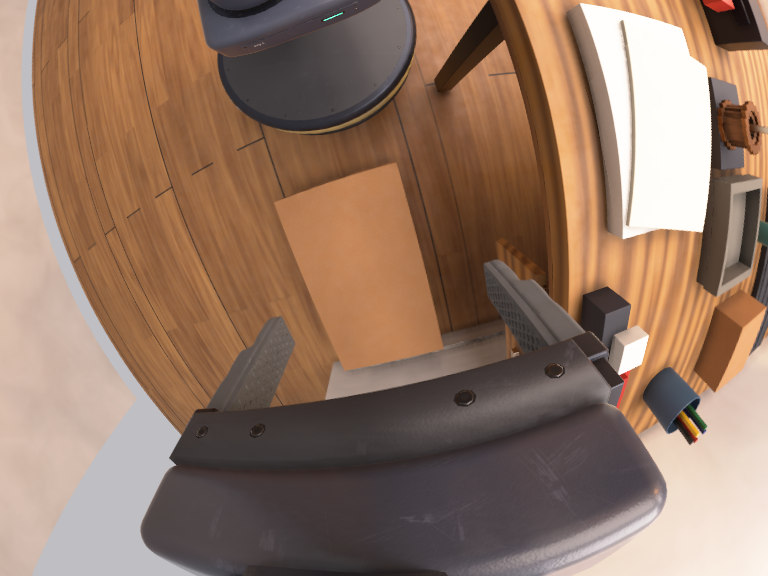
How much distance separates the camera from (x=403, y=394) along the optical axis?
64 mm

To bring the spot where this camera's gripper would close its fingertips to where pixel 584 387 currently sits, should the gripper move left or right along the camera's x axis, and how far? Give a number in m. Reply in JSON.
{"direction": "right", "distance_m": 0.041}

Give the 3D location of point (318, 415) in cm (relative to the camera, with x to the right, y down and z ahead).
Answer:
(-1.5, 3.0, 6.5)

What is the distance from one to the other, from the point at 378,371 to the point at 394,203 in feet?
2.323

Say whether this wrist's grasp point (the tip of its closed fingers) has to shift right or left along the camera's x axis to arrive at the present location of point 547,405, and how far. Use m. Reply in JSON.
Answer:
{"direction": "right", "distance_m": 0.032}

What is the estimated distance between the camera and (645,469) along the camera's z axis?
0.027m

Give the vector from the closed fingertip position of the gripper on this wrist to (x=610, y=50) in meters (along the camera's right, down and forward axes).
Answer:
(0.262, -0.284, 0.035)

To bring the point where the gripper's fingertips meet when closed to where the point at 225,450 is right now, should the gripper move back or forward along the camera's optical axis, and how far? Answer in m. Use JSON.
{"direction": "back", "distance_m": 0.097}

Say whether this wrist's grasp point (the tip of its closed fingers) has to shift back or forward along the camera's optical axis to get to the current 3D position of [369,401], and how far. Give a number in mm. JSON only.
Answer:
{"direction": "back", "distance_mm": 91}

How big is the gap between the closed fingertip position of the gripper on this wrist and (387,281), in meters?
0.726

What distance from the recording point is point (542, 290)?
0.106 metres

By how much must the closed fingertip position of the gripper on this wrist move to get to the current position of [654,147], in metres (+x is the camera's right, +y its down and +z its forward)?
(0.335, -0.183, 0.073)

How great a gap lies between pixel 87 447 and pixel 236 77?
2.223 meters

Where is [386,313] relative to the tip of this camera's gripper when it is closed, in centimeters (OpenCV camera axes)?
(0.8, 7.0, 77.2)

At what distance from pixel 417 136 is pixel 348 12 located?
0.658 meters

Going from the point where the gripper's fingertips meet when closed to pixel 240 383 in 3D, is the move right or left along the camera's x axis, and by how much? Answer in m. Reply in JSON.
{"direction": "left", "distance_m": 0.058}

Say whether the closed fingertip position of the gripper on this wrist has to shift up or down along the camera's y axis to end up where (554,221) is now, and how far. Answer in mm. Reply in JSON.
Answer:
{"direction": "up", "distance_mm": 100}

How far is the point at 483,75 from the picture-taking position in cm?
82.3

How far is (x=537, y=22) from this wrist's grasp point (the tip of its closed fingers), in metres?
0.371

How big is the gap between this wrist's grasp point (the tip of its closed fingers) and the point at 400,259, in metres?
0.704
